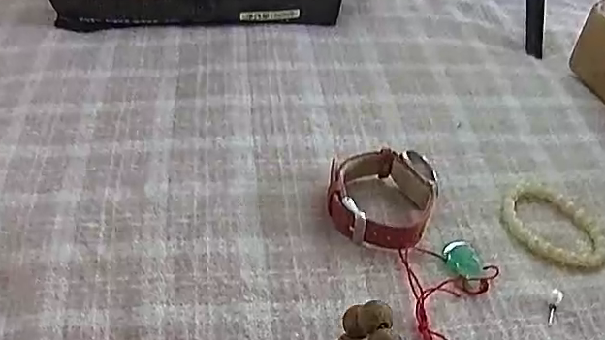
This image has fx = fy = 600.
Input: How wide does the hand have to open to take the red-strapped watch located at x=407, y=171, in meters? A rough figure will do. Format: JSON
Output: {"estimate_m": 0.06}
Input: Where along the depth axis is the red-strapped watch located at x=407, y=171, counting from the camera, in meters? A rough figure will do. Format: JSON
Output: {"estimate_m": 0.32}
